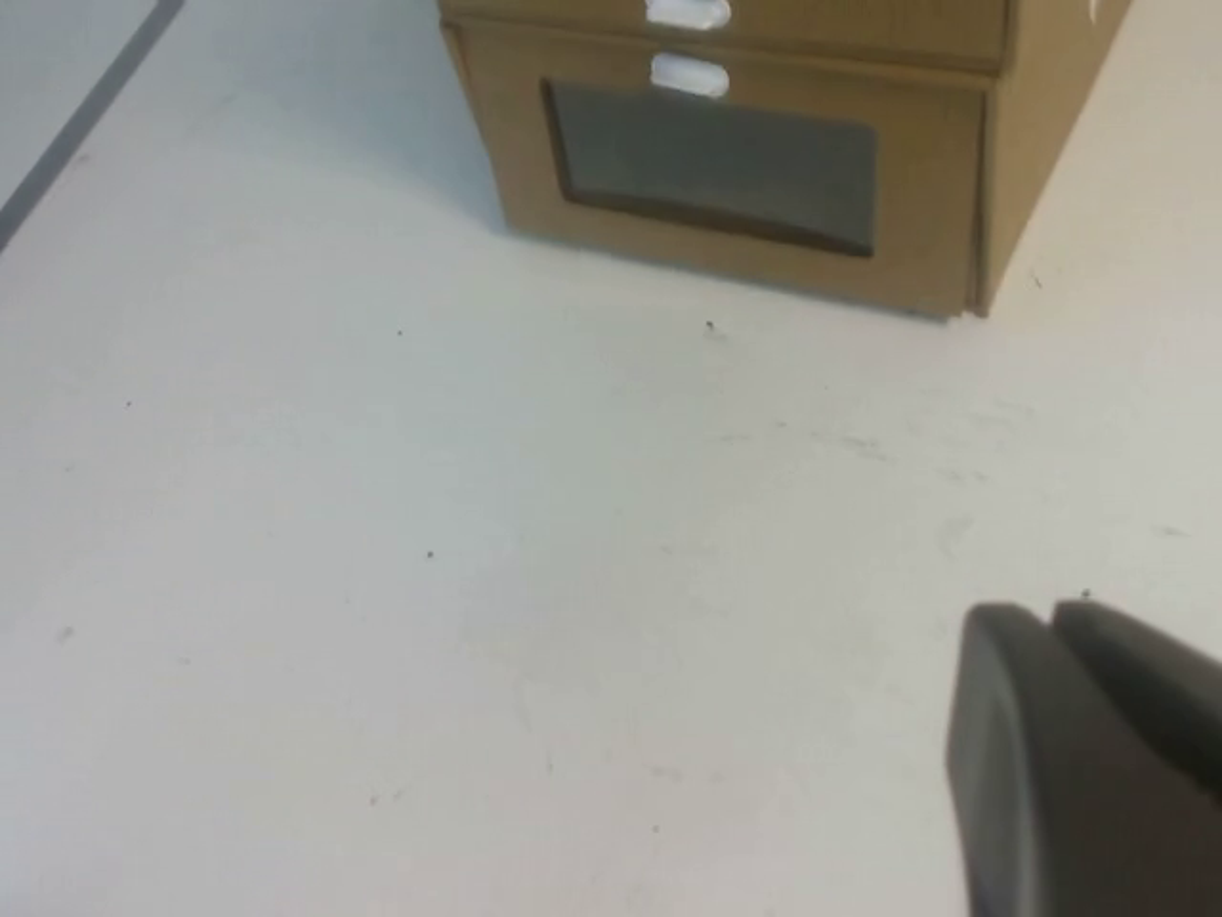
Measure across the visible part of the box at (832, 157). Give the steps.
Actual size ≈ 29.4 cm
Edge pixels: (491, 157), (1056, 157)
Apparent size = 1056 - 491 = 565 px
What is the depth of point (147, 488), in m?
0.643
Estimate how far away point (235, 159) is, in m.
0.818
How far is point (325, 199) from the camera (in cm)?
76.4
